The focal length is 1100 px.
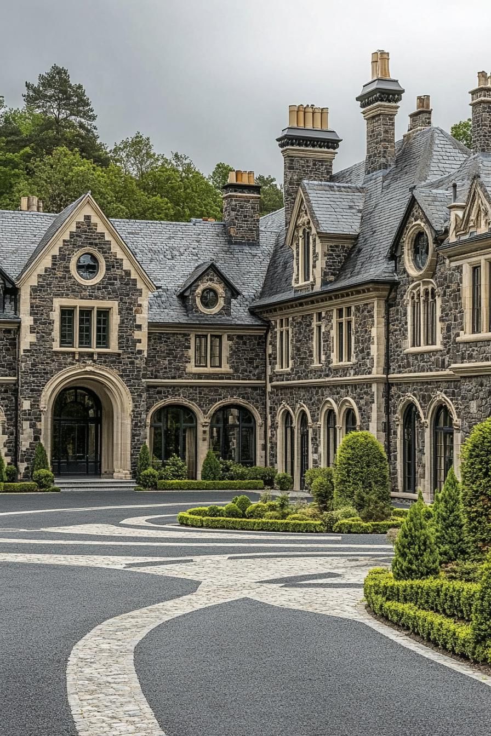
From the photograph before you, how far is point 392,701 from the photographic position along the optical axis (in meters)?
9.82

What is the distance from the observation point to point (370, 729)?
900 centimetres

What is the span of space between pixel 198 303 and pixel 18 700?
31.5m

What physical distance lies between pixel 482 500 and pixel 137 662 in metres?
5.43

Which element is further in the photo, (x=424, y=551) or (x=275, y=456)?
(x=275, y=456)

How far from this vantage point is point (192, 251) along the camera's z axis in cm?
4331

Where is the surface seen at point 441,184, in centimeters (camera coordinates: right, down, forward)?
(585, -549, 3284)

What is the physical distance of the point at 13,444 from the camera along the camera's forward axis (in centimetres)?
3806

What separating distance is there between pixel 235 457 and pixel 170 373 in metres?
4.04

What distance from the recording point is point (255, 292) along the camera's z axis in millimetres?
42594

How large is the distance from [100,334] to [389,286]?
12039mm

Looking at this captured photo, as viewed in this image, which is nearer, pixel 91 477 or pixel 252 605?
pixel 252 605

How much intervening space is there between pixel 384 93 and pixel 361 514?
59.0ft

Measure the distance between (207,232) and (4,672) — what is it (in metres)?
34.4

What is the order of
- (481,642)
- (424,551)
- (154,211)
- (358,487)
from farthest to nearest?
1. (154,211)
2. (358,487)
3. (424,551)
4. (481,642)

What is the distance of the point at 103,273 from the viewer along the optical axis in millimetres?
39344

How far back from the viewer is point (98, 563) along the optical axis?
19.1 metres

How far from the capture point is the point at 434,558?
14.2m

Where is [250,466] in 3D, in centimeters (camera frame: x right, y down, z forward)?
(20, 370, 4131)

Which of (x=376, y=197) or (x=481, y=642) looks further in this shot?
(x=376, y=197)

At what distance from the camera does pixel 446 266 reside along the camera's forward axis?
2898 cm

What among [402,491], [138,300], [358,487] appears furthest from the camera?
[138,300]

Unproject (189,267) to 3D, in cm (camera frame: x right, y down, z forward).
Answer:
(-217, -389, 4256)
